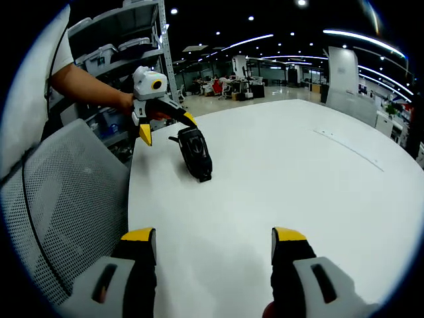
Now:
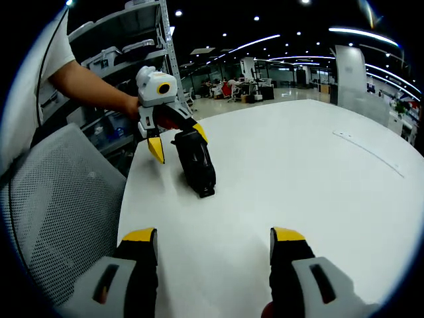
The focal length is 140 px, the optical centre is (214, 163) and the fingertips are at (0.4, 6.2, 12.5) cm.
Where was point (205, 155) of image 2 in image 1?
[204, 148]
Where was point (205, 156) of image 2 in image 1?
[204, 149]
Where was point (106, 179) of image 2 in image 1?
[111, 171]
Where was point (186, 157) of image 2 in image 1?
[188, 149]
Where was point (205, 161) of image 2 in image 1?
[204, 152]
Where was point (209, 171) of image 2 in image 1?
[207, 161]
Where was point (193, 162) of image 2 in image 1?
[195, 153]
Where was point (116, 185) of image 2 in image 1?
[121, 177]
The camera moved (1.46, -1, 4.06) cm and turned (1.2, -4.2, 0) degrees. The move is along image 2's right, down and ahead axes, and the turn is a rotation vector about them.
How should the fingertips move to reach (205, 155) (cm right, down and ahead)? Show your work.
Match in image 1: (204, 148)
Lens distortion: small
Without the rotation = (204, 148) rotated by (-1.2, 4.2, 0) degrees = (214, 151)
Shift in x = 214 - 205 = 9 px, too small to triangulate
Depth by eye ~ 20.9 cm
Right of the camera = (x - centre x) * depth / focal length = (205 - 214) * 20.9 / 140 = -1.3 cm
Down from the camera = (y - centre y) * depth / focal length = (155 - 163) * 20.9 / 140 = -1.2 cm
From the fingertips = (right, down, depth) - fingertips = (-1.3, -1.2, 20.9) - (0.4, 6.2, 12.5) = (-1.7, -7.4, 8.4) cm
Is that point where the fingertips would close? no
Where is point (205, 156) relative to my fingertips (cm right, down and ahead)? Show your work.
Match in image 1: (204, 149)
Lens distortion: small
Without the rotation = (204, 149) rotated by (-1.2, 4.2, 0) degrees = (214, 152)
Shift in x = 214 - 205 = 9 px, too small to triangulate
Depth by eye ~ 20.8 cm
Right of the camera = (x - centre x) * depth / focal length = (205 - 214) * 20.8 / 140 = -1.3 cm
Down from the camera = (y - centre y) * depth / focal length = (156 - 163) * 20.8 / 140 = -1.0 cm
From the fingertips = (right, down, depth) - fingertips = (-1.3, -1.0, 20.8) - (0.4, 6.2, 12.5) = (-1.7, -7.2, 8.3) cm
Is that point where the fingertips would close? no
